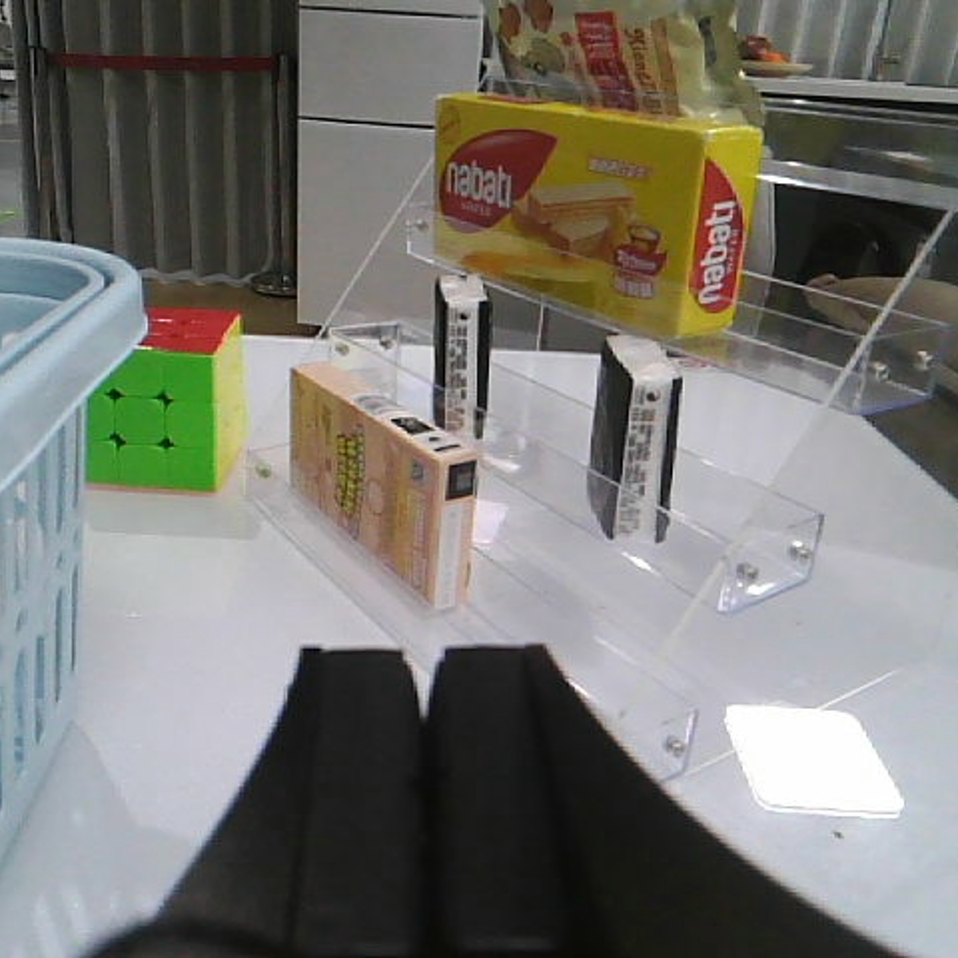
**Ranking the orange carton and the puzzle cube by distance from the camera, which comes out farther?**
The puzzle cube

**open gripper how much for the yellow Nabati box?**
0.091m

**Camera distance of the yellow Nabati box?**
0.459m

